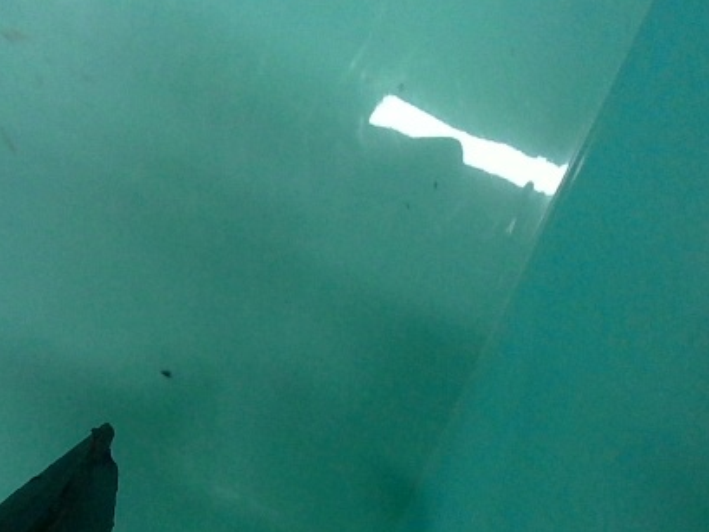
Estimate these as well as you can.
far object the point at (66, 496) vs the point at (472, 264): the point at (472, 264)
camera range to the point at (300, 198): 5.9 in
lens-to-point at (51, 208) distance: 6.1 in
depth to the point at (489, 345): 5.9 in
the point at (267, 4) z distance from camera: 5.7 in
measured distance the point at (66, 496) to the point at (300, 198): 3.3 in
